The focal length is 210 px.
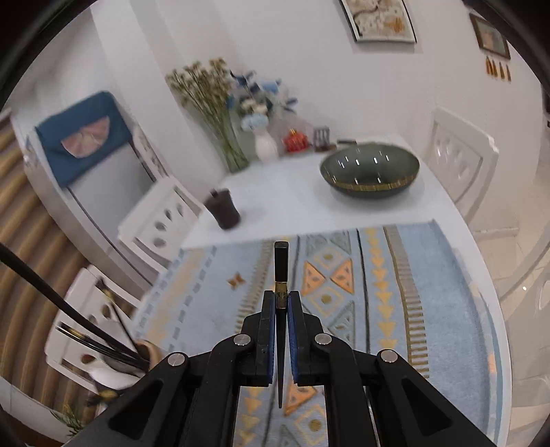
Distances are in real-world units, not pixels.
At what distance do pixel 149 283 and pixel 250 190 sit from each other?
0.827 m

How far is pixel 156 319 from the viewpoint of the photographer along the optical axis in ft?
1.366

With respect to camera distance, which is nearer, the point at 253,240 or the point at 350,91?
the point at 253,240

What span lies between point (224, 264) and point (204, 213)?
31.5 cm

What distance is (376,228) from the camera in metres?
0.412

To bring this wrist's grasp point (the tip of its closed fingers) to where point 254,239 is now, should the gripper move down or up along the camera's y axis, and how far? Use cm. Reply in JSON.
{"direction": "up", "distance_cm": 4.5}

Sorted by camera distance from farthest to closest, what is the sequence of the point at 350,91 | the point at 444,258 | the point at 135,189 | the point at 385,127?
the point at 135,189 → the point at 385,127 → the point at 350,91 → the point at 444,258

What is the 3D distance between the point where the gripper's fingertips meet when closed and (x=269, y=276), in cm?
29.0

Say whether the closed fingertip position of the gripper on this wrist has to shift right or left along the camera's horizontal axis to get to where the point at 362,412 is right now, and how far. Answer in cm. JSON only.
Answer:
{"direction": "right", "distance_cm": 2.4}

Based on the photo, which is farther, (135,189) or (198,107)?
(135,189)

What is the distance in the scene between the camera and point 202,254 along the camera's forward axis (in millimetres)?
547

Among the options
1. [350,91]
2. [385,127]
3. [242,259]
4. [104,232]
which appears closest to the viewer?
[242,259]

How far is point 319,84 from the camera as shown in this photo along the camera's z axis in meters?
0.640

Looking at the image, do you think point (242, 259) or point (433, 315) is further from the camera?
point (242, 259)

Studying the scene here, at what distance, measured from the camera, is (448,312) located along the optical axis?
227mm

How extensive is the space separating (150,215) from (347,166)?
2.118 ft

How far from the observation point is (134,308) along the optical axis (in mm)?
567

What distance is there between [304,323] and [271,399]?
0.239 m

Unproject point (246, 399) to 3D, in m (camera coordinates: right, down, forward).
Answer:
(-0.043, 0.232, 0.250)

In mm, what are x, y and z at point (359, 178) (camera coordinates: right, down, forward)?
(230, -177, 529)

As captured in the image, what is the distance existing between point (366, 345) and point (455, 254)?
24.3 centimetres

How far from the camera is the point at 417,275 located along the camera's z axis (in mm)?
297

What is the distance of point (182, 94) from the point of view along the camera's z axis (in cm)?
60.7

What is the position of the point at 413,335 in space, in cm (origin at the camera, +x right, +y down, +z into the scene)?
(19.6, 13.0, 23.3)

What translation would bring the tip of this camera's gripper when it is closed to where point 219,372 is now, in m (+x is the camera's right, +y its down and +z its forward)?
(-0.020, 0.008, -0.068)

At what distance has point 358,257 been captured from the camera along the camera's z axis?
1.232 ft

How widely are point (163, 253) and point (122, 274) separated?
576 mm
